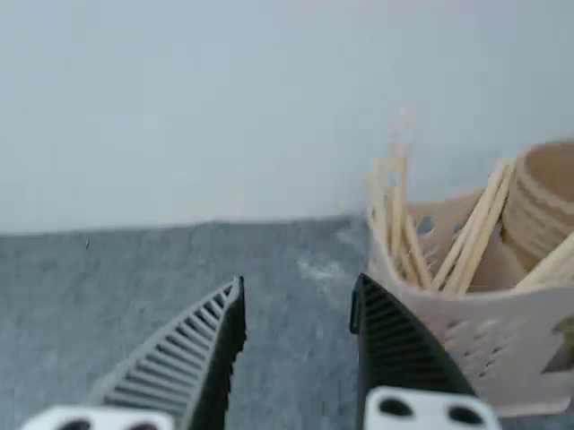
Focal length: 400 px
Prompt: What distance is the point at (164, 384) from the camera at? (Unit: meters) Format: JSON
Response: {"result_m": 0.082}

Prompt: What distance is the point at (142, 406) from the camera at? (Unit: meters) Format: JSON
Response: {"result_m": 0.076}

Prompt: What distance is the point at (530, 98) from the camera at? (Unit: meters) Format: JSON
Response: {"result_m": 0.384}

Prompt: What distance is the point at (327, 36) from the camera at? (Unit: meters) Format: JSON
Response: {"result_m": 0.355}

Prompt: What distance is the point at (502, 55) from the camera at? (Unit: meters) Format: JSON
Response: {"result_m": 0.359}

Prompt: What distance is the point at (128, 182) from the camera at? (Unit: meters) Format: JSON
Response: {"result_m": 0.481}

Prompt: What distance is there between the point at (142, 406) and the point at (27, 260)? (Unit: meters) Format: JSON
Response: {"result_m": 0.484}

